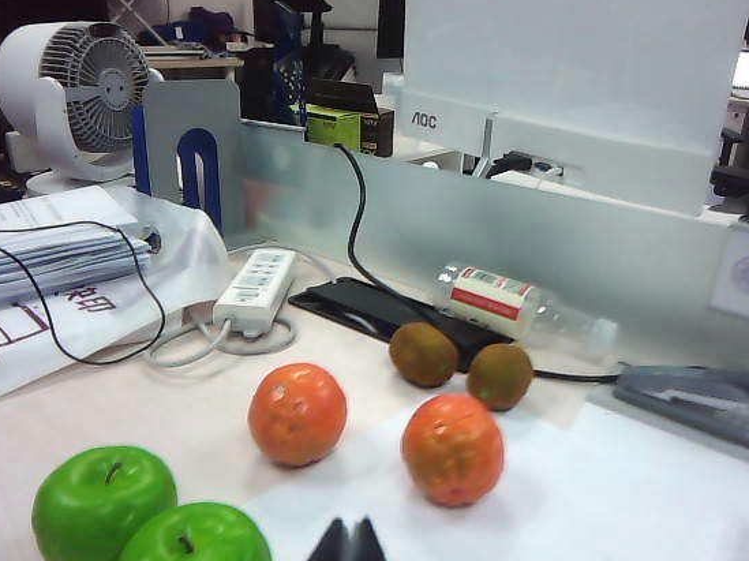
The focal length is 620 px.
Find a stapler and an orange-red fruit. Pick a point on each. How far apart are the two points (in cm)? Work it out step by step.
Stapler: at (710, 400), depth ≈ 54.6 cm
Orange-red fruit: at (452, 438), depth ≈ 42.6 cm
Difference across the image ≈ 23.4 cm
Depth difference = 54.6 - 42.6 = 12.0 cm
Straight-line distance = sqrt(difference across the image^2 + depth difference^2) = sqrt(23.4^2 + 12.0^2) = 26.3 cm
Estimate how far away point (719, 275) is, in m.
0.590
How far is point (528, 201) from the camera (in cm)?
69.4
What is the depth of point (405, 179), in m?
0.785
